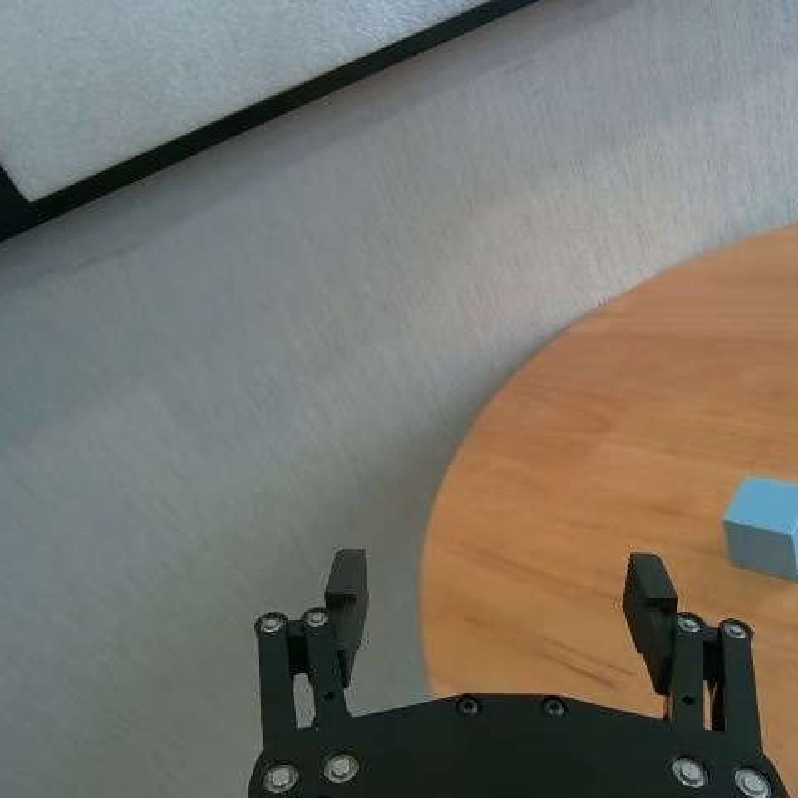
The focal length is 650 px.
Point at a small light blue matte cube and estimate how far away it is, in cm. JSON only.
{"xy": [772, 516], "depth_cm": 27.9}
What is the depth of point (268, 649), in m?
0.139
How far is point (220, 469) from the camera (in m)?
0.508
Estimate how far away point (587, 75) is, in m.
0.489
